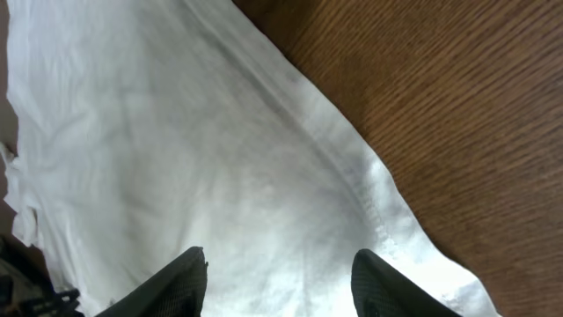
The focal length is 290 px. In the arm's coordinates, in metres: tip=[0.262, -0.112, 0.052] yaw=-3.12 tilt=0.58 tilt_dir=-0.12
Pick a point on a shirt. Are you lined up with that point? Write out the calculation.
Shirt: at (176, 158)
Where the gripper would land: (346, 191)
Offset right in the picture ≈ -0.134 m
Offset up in the picture ≈ -0.010 m (measured in the arm's xy plane; from this camera angle, the point appears above the landing spot)
Picture right, in the arm's axes = (cos(yaw), sin(yaw)) = (cos(-3.12), sin(-3.12)) = (-1.000, -0.022)
Picture up, in the arm's axes = (-sin(yaw), cos(yaw)) = (0.022, -1.000)
Move = offset right · picture right + offset up · picture up = -0.134 · (-1.000, -0.022) + (-0.010) · (0.022, -1.000) = (0.134, 0.013) m
Goal = tip + move = (0.262, -0.112) + (0.134, 0.013) = (0.396, -0.099) m
Length of the move = √(0.134² + 0.013²) = 0.135 m
Lined up (within 0.02 m)? 0.135 ≥ 0.02, so no
